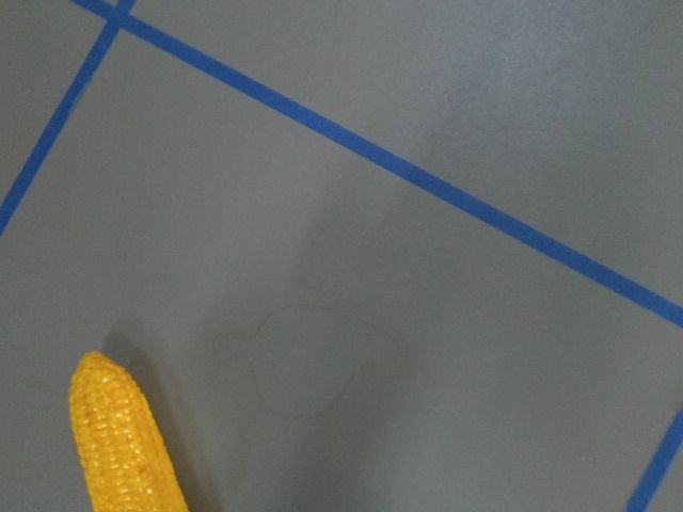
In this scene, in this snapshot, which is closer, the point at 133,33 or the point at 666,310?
the point at 666,310

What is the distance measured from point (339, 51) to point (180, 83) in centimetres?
9.8

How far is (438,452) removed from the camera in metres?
0.276

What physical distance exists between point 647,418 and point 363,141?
0.220m

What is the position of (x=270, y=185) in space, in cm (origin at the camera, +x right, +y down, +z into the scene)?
(-4.2, -4.1, 29.0)

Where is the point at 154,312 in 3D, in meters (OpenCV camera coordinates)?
(-0.111, 0.034, 0.292)

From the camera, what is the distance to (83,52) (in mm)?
302

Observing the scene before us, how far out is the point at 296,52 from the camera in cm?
29.2

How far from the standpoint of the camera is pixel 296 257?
287 millimetres

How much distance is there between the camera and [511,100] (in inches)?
11.04

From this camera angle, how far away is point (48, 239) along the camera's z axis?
29.9 centimetres

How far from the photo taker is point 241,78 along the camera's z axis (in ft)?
0.964

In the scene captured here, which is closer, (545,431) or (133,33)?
(545,431)

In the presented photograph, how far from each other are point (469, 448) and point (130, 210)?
24.0cm

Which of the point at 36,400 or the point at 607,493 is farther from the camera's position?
the point at 36,400

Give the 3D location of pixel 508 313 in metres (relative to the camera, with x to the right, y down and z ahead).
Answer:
(0.093, 0.033, 0.276)

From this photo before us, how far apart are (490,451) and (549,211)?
0.138 m

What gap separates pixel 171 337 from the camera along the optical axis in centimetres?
29.0

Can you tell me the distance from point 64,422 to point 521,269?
28.3 centimetres

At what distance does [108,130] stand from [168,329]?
0.126m

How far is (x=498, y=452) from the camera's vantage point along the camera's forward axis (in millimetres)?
273
